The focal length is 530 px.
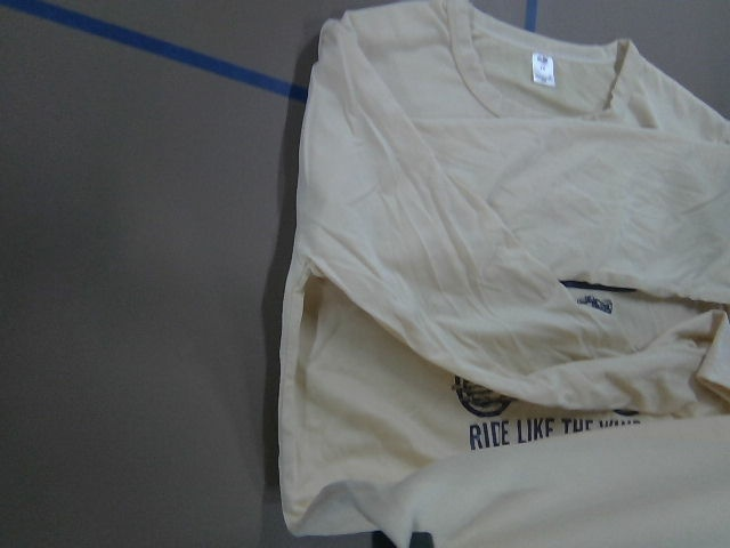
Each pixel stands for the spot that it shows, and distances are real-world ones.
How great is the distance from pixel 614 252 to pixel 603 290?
0.03 metres

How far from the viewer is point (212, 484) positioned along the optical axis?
0.31 meters

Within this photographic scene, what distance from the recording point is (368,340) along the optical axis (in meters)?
0.35

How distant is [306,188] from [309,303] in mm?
72

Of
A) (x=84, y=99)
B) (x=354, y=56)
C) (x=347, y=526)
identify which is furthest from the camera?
(x=354, y=56)

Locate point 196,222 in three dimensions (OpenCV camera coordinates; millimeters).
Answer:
(-103, -33, 323)

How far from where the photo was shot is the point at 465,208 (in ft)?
1.25

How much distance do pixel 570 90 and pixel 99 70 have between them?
1.141 feet

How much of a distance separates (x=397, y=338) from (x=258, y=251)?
0.11 metres

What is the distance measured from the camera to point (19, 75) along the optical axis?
0.983 ft

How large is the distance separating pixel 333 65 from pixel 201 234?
13.6 cm

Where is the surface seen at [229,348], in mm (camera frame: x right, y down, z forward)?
(-82, 43, 319)

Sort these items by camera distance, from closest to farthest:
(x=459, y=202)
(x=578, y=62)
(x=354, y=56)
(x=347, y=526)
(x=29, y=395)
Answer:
1. (x=347, y=526)
2. (x=29, y=395)
3. (x=354, y=56)
4. (x=459, y=202)
5. (x=578, y=62)

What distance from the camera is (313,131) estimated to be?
33.8cm

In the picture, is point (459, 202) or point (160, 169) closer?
point (160, 169)

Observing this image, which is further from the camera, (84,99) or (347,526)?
(84,99)

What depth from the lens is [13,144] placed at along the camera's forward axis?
0.966 ft

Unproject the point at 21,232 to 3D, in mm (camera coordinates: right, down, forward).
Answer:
(-189, -25, 291)

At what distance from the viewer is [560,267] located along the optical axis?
40.5 centimetres

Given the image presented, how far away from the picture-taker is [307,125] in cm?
33.7

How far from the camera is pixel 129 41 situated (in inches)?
12.69

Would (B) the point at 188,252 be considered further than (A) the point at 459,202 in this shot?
No
